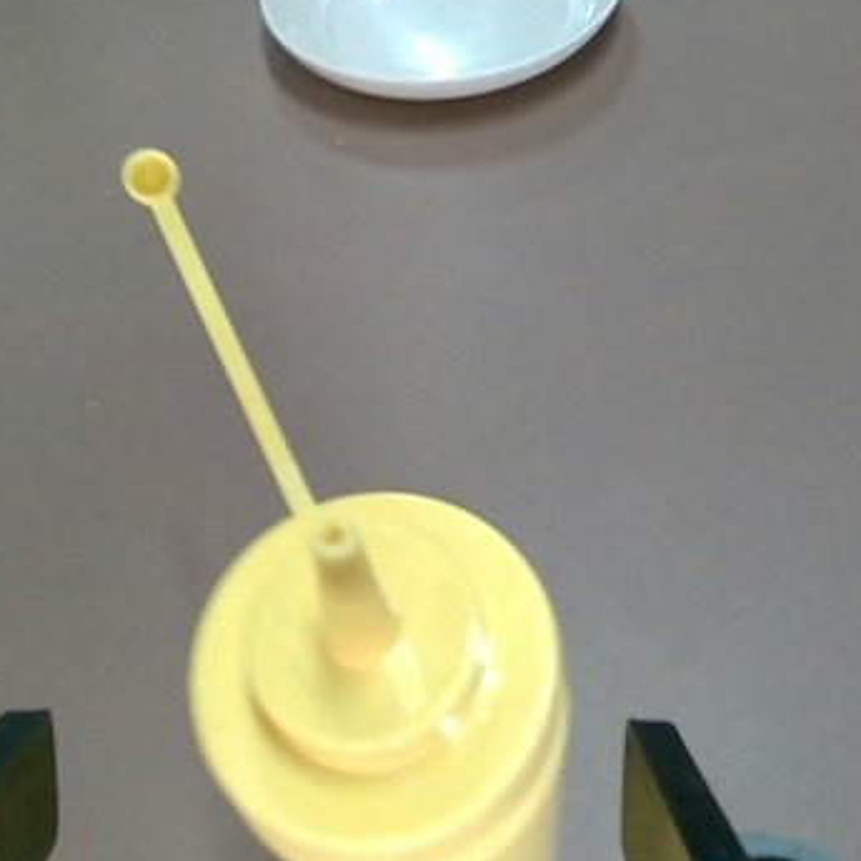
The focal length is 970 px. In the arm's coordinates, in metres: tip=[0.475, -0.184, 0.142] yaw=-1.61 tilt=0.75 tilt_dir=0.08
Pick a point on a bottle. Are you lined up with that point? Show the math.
Bottle: at (386, 744)
Going straight down, the gripper lands at: (347, 742)
Offset right in the picture ≈ 0.009 m
Offset up in the picture ≈ -0.008 m
Picture right, in the arm's axes = (cos(yaw), sin(yaw)) = (cos(-1.61), sin(-1.61)) = (-0.039, -0.999)
Picture up, in the arm's axes = (-sin(yaw), cos(yaw)) = (0.999, -0.039)
Move = offset right × picture right + offset up × picture up = 0.009 × (-0.039, -0.999) + (-0.008) × (0.999, -0.039) = (-0.008, -0.009) m
Target = tip + move = (0.475, -0.184) + (-0.008, -0.009) = (0.467, -0.193) m
Distance to move = √((-0.008)² + (-0.009)²) = 0.012 m
Lined up (within 0.02 m)? 0.012 < 0.02, so yes
